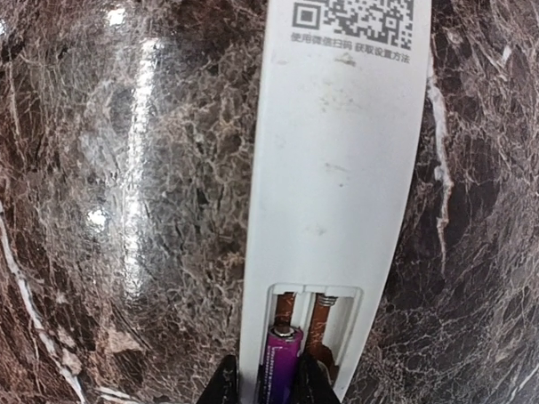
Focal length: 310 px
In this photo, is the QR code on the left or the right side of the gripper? Right.
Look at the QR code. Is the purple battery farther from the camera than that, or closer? Farther.
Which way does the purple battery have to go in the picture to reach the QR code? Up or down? Up.
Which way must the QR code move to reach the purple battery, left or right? Left.
